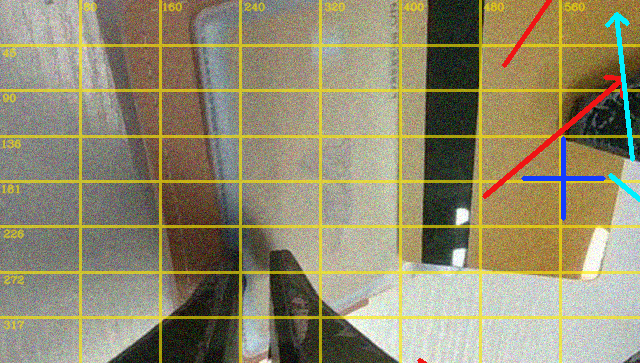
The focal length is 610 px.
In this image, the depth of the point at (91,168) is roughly 12.2 cm.
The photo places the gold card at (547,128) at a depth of 15.4 cm.
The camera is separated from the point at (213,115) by 12.9 cm.
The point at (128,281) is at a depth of 13.7 cm.
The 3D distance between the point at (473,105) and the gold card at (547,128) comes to 1.8 cm.
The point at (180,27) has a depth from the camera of 11.9 cm.
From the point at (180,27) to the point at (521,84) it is 8.2 cm.
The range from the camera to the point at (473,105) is 15.6 cm.
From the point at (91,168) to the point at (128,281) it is 3.0 cm.
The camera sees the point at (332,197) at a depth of 15.8 cm.
